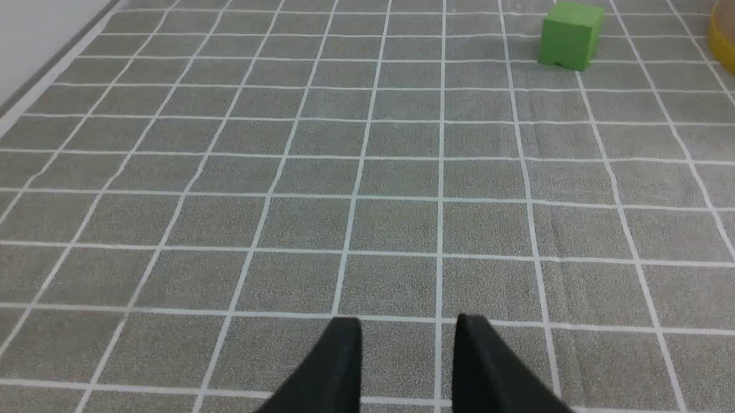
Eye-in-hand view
What distance separates the spot at (x=254, y=334) from the camera? [metres] Return JSON.
=> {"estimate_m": 0.258}
Report the depth value at the spot at (x=235, y=214). [metres] Return JSON.
=> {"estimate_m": 0.317}
Estimate the true distance between the spot at (x=709, y=261) and the spot at (x=286, y=178). [metres] Return JSON.
=> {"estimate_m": 0.228}
